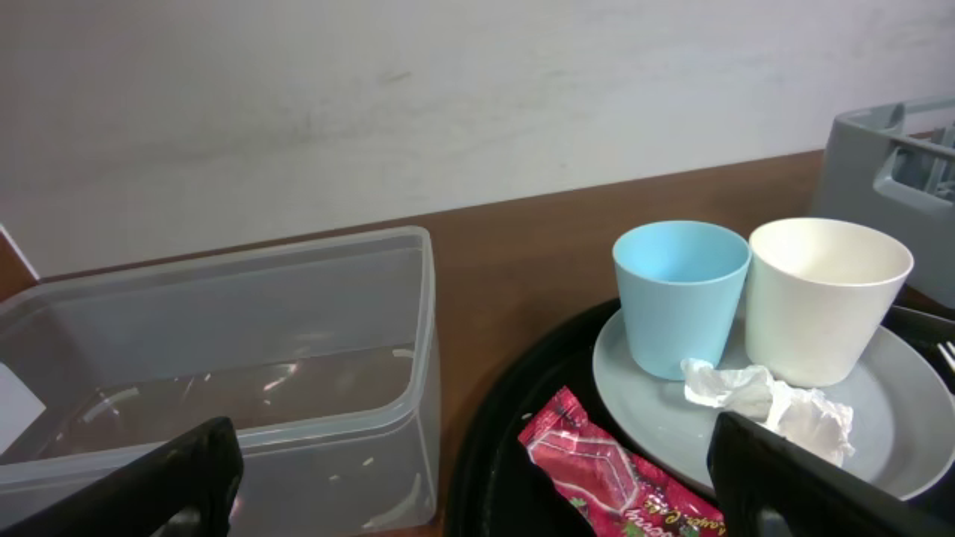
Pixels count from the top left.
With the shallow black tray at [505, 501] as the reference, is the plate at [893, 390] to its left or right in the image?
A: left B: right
B
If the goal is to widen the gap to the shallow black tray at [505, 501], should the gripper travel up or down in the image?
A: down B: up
B
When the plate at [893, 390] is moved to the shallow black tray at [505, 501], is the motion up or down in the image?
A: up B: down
B
